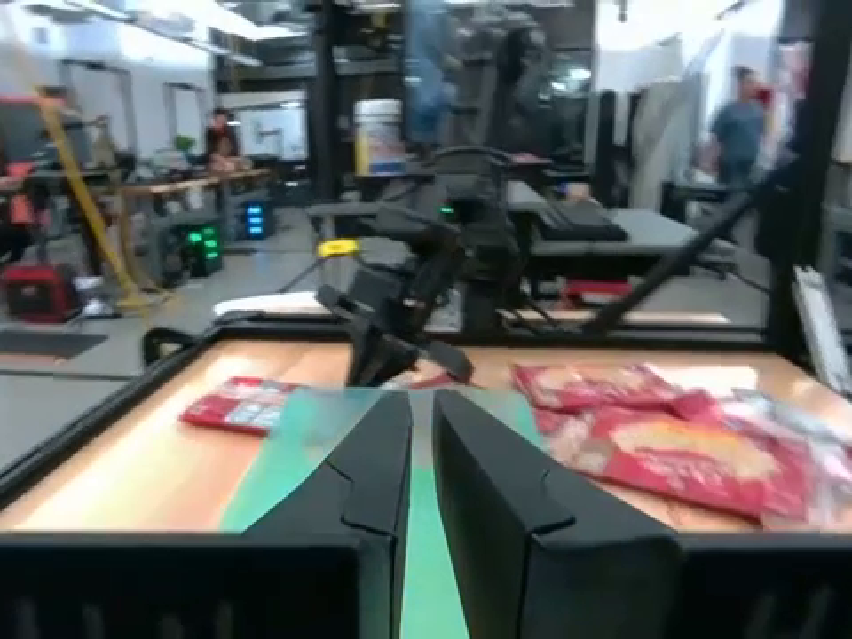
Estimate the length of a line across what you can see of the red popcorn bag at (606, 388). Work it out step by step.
Actual span ≈ 16.0 cm
Edges: (517, 387), (678, 389)
Apparent span = √((678 - 517)² + (389 - 387)²) = 161 px
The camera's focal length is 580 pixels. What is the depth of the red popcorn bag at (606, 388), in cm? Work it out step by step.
Distance = focal length · actual span / apparent span = 580 · 16.0 / 161 = 57.6 cm
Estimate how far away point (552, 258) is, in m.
1.080
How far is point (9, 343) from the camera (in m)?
3.598
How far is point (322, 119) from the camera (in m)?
1.155
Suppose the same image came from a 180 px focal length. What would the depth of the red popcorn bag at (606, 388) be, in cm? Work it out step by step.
Distance = focal length · actual span / apparent span = 180 · 16.0 / 161 = 17.9 cm
